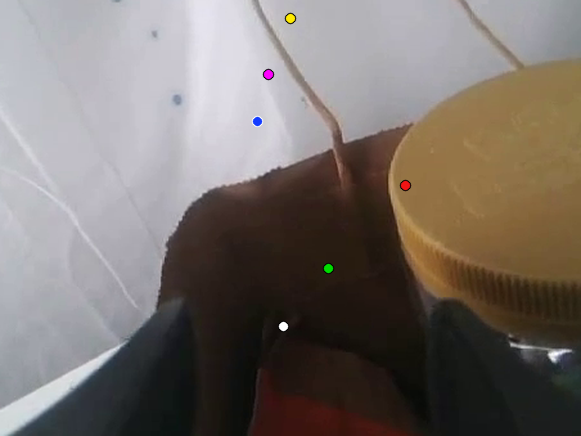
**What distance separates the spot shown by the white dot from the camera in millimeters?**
239 millimeters

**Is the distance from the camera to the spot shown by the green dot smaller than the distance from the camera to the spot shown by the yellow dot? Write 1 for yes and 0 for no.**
1

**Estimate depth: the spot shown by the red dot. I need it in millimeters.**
165 millimeters

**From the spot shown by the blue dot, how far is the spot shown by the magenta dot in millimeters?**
51 millimeters

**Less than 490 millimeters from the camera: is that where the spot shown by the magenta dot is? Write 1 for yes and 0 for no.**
0

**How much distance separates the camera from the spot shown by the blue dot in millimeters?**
634 millimeters

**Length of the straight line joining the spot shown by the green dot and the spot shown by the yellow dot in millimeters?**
399 millimeters

